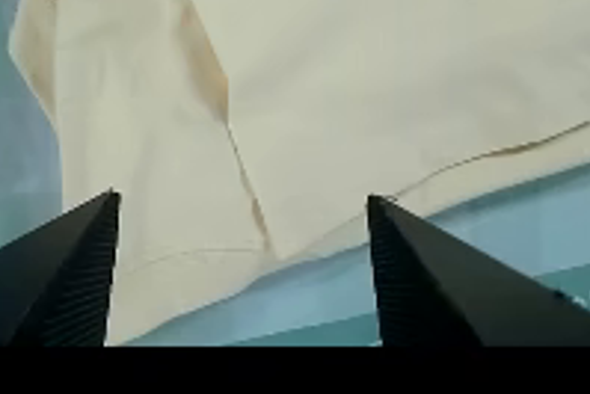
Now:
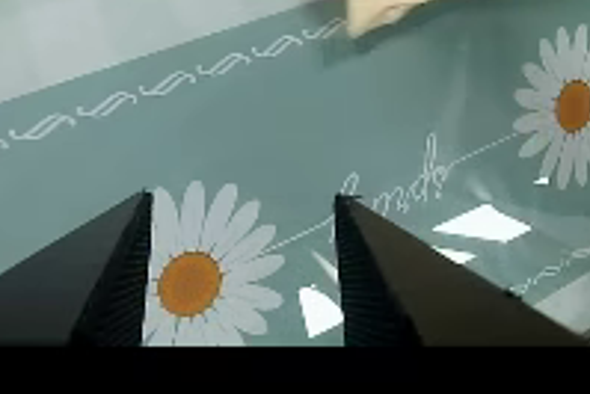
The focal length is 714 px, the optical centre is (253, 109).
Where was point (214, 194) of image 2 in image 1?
out of view
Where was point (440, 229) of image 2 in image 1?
out of view
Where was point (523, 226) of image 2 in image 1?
out of view
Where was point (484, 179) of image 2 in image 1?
out of view
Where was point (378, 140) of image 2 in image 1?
out of view
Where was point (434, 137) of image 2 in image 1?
out of view
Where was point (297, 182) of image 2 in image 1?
out of view
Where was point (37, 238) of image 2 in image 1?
out of view
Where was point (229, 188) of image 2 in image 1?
out of view
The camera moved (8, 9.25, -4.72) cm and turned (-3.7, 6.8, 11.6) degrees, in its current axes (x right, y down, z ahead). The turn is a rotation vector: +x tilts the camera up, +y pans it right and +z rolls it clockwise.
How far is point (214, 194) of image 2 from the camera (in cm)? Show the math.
Same point in image 1: out of view, so can't triangulate
Estimated depth ≈ 40.0 cm
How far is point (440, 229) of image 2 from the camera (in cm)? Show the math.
Same point in image 1: out of view, so can't triangulate
Estimated depth ≈ 47.1 cm
